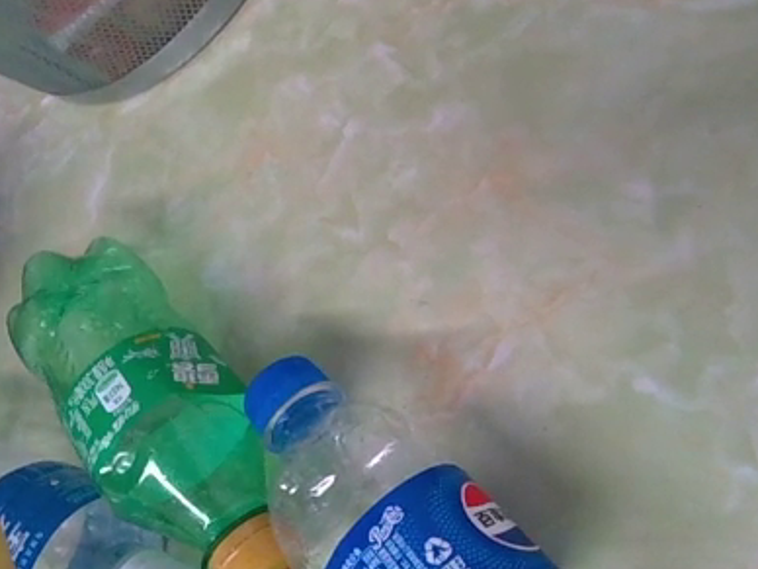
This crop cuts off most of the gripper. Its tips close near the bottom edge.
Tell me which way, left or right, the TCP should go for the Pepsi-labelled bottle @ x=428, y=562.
right

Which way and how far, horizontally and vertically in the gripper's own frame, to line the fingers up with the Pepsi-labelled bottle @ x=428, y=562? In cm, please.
right by 1.2, then down by 8.2

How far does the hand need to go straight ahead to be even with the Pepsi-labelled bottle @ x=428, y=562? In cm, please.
7.4

